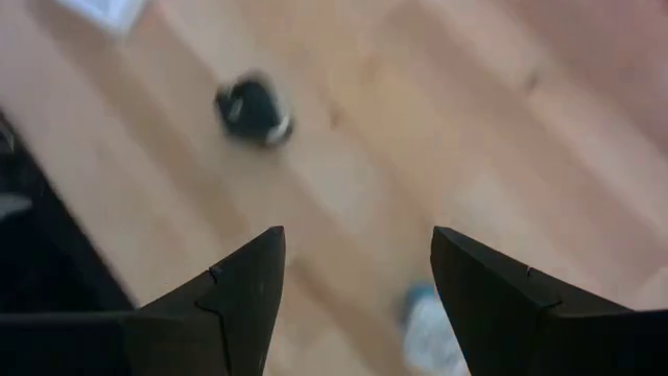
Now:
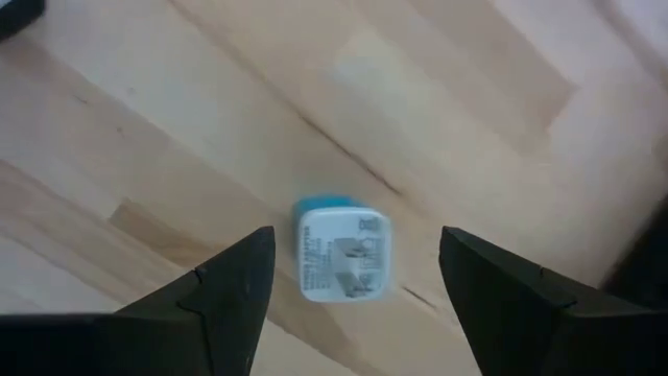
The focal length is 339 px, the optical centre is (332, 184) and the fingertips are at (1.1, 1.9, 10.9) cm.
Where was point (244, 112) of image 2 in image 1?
[389, 212]
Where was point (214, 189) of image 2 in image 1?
[355, 259]
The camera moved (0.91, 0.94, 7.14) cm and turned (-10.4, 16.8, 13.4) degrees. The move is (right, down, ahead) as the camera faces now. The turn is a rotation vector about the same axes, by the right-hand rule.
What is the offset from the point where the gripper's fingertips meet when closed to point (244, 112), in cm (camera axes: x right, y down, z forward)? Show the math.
Match in image 1: (389, 212)
Lens distortion: small
Corrected for the turn = (389, 212) rotated by (10.4, -16.8, -13.4) degrees = (287, 148)
Disparity in x = 287 − 244 = 43 px
Pixels from centre = 287 − 332 = -45 px
Depth = (focal length × move right − pixels from centre × move ahead) / disparity = (339 × 0.91 − (-45) × 7.14) / 43 = (308.49 − (-321.3)) / 43 = 629.79 / 43 = 14.6 cm
Right of the camera = (x − centre x) × depth / focal length = (244 − 332) × 14.6 / 339 = -3.8 cm
Down from the camera = (y − centre y) × depth / focal length = (112 − 184) × 14.6 / 339 = -3.1 cm
From the fingertips = (right, down, depth) − fingertips = (-3.8, -3.1, 14.6) − (1.1, 1.9, 10.9) = (-4.9, -5.0, 3.7) cm
Between the fingers? no
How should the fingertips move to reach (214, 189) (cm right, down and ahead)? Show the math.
Match in image 1: (355, 259)
Lens distortion: small
Corrected for the turn = (355, 259) rotated by (10.4, -16.8, -13.4) degrees = (265, 202)
Disparity in x = 265 − 214 = 51 px
Pixels from centre = 265 − 332 = -67 px
Depth = (focal length × move right − pixels from centre × move ahead) / disparity = (339 × 0.91 − (-67) × 7.14) / 51 = (308.49 − (-478.38)) / 51 = 786.87 / 51 = 15.4 cm
Right of the camera = (x − centre x) × depth / focal length = (214 − 332) × 15.4 / 339 = -5.4 cm
Down from the camera = (y − centre y) × depth / focal length = (189 − 184) × 15.4 / 339 = 0.2 cm
From the fingertips = (right, down, depth) − fingertips = (-5.4, 0.2, 15.4) − (1.1, 1.9, 10.9) = (-6.5, -1.7, 4.5) cm
Between the fingers? no
